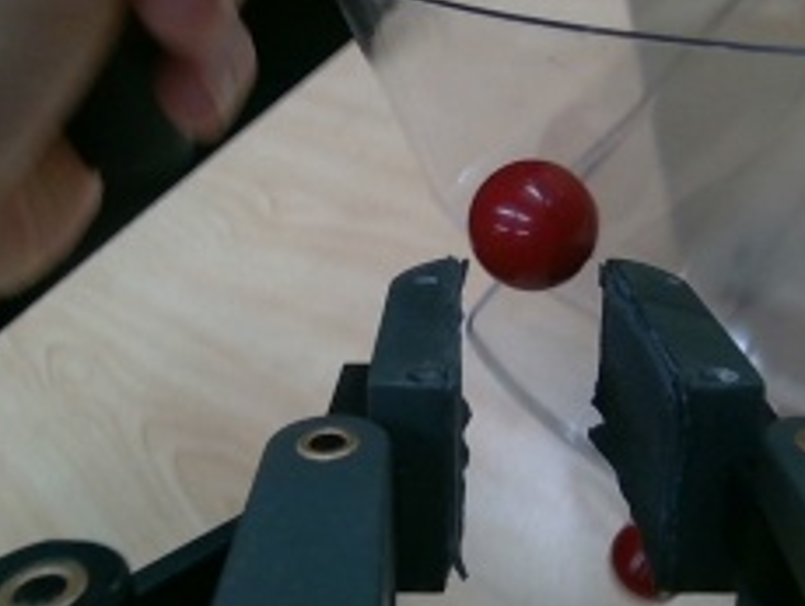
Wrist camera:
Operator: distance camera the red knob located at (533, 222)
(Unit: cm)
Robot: 9.4
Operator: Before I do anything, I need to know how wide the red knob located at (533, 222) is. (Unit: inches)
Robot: 0.6
